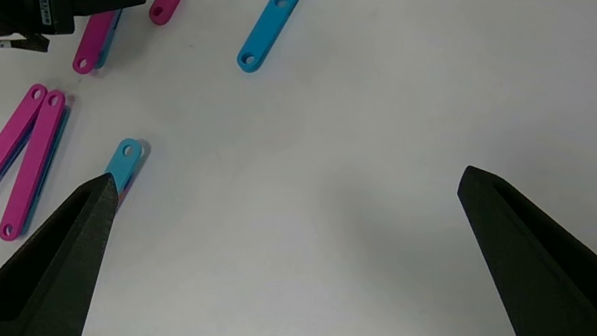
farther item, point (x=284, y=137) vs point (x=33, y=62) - Point (x=33, y=62).
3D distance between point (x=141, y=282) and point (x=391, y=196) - 18.5cm.
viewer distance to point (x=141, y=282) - 30.9cm.
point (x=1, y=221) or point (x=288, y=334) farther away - Point (x=1, y=221).
